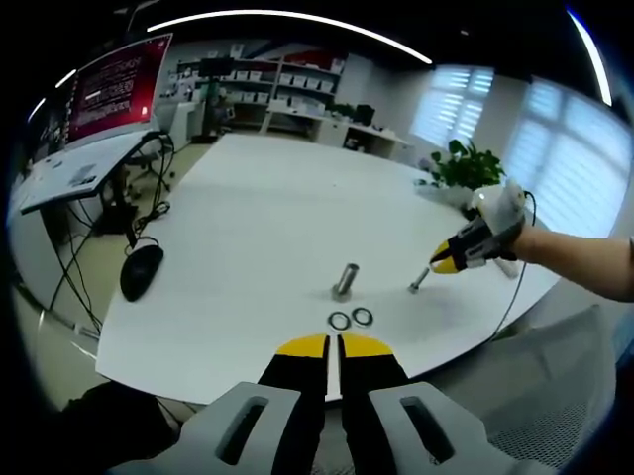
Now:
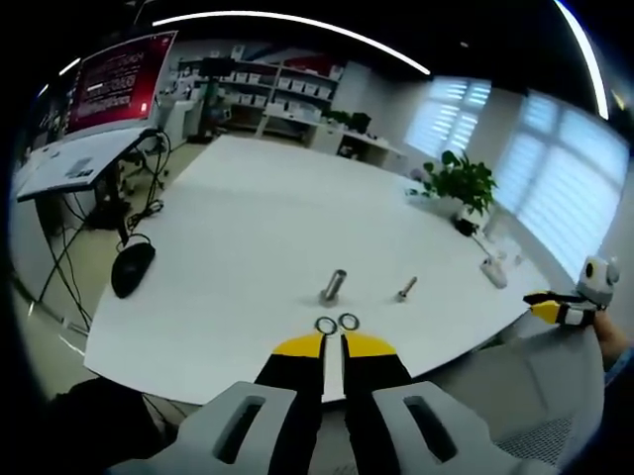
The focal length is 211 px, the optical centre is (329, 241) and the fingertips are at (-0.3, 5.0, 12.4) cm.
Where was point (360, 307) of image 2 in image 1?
[373, 301]
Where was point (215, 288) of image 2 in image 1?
[225, 287]
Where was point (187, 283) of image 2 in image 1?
[197, 283]
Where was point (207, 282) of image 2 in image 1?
[217, 281]
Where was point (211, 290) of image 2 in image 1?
[221, 289]
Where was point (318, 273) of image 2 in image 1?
[329, 267]
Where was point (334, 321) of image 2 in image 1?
[347, 316]
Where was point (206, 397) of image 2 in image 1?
[211, 398]
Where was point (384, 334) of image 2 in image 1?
[386, 332]
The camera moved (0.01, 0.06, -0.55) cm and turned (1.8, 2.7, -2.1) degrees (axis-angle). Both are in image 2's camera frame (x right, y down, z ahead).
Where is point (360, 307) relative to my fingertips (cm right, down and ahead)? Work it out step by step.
Same point in image 1: (373, 301)
Lens distortion: small
Without the rotation = (373, 301) rotated by (-1.8, -2.7, 2.1) degrees = (361, 309)
Parallax in y = 309 − 307 = 2 px, too small to triangulate
Estimated depth ≈ 35.4 cm
Right of the camera ≈ 5.4 cm
Down from the camera ≈ 11.6 cm
From the fingertips = (right, down, depth) − fingertips = (5.4, 11.6, 35.4) − (-0.3, 5.0, 12.4) = (5.7, 6.6, 23.0) cm
Between the fingers? no
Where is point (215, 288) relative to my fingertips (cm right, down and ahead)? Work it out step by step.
Same point in image 1: (225, 287)
Lens distortion: too large to triangulate
Estimated depth ≈ 28.7 cm
Right of the camera ≈ -17.8 cm
Down from the camera ≈ 7.3 cm
From the fingertips = (right, down, depth) − fingertips = (-17.8, 7.3, 28.7) − (-0.3, 5.0, 12.4) = (-17.5, 2.3, 16.3) cm
Between the fingers? no
